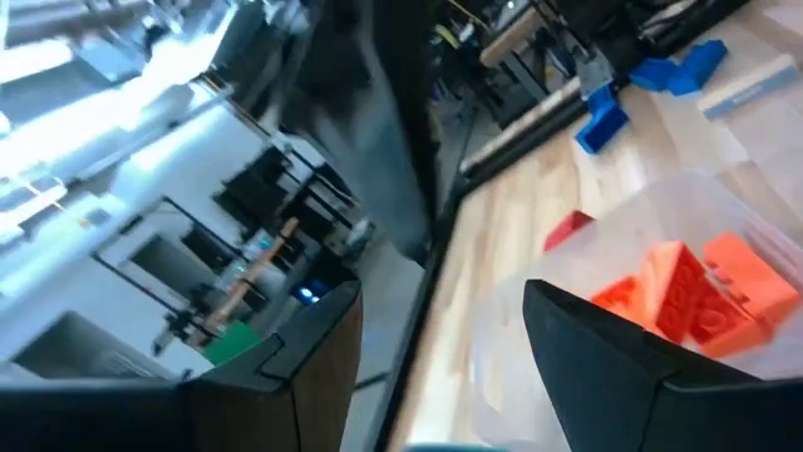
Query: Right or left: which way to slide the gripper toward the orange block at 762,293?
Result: right
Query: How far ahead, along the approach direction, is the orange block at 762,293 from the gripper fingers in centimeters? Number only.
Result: 10.1
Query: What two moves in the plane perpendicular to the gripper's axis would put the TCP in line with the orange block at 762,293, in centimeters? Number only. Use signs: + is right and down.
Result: 18.7, 5.3
